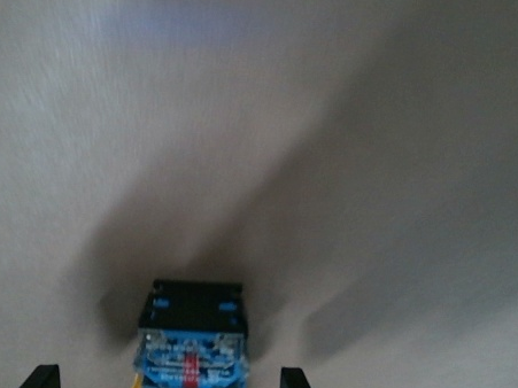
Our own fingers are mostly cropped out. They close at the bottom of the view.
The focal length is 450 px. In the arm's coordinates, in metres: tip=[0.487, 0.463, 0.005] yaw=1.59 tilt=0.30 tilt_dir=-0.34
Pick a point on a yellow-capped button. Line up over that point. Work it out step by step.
Yellow-capped button: at (191, 375)
Spot straight below the gripper: (174, 383)
Error right in the image ≈ 0.008 m
Error up in the image ≈ 0.019 m
Image right, in the arm's axes = (cos(yaw), sin(yaw)) = (cos(1.59), sin(1.59)) = (-0.019, 1.000)
Image up, in the arm's axes = (-sin(yaw), cos(yaw)) = (-1.000, -0.019)
Move = error right × image right + error up × image up = 0.008 × (-0.019, 1.000) + 0.019 × (-1.000, -0.019) = (-0.019, 0.008) m
Target = tip + move = (0.487, 0.463) + (-0.019, 0.008) = (0.468, 0.471) m
Length of the move = √((-0.019)² + 0.008²) = 0.021 m
Already lined up (within 0.02 m)? 0.021 ≥ 0.02, so no
